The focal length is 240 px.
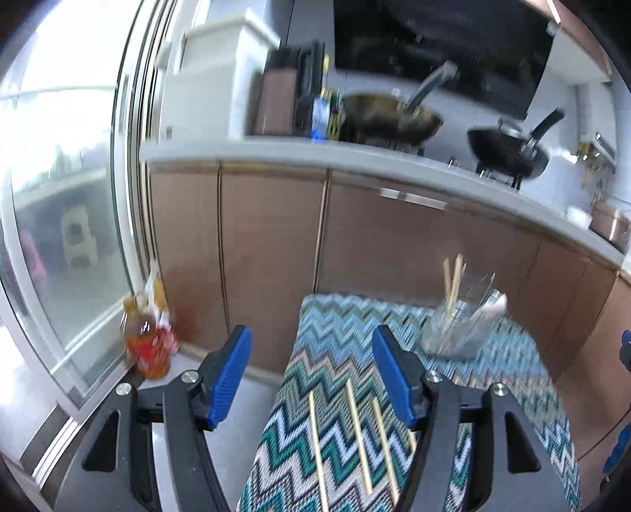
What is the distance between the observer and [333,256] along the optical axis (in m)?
0.547

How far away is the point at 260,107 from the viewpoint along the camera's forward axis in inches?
18.69

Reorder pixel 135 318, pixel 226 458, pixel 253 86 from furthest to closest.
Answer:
pixel 135 318, pixel 226 458, pixel 253 86

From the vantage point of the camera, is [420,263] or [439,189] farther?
[420,263]

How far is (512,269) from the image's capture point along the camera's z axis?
0.457 metres

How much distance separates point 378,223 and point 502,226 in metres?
0.301

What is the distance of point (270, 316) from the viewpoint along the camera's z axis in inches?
26.18

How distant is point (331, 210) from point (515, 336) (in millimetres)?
565

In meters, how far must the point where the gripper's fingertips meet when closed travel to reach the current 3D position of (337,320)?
0.371

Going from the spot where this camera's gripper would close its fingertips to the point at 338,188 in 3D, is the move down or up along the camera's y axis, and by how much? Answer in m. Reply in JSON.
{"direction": "up", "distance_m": 0.191}

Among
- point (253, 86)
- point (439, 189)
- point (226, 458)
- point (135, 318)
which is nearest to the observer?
point (439, 189)

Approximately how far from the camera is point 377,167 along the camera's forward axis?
0.435m

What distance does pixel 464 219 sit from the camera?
0.441 metres

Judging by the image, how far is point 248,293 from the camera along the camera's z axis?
646 millimetres

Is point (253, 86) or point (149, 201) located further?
point (149, 201)

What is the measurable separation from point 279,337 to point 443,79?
2.550 ft

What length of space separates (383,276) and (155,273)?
2.405 feet

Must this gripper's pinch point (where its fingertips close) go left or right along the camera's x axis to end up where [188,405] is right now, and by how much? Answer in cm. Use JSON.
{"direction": "left", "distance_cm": 3.9}

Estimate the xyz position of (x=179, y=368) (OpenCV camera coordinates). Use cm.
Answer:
(-53.4, 41.4, 80.4)

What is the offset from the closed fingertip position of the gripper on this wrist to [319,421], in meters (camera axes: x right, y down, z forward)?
(0.010, 0.184, 0.158)

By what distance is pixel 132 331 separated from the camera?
0.618 meters

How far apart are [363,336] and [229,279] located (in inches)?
15.30

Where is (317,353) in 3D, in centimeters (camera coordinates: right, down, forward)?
(0.8, 15.2, 39.9)

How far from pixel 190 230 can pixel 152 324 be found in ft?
1.249

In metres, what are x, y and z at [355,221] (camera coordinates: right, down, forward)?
(0.091, -0.092, 0.501)

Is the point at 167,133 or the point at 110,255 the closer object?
the point at 167,133

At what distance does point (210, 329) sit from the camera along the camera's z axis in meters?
0.757
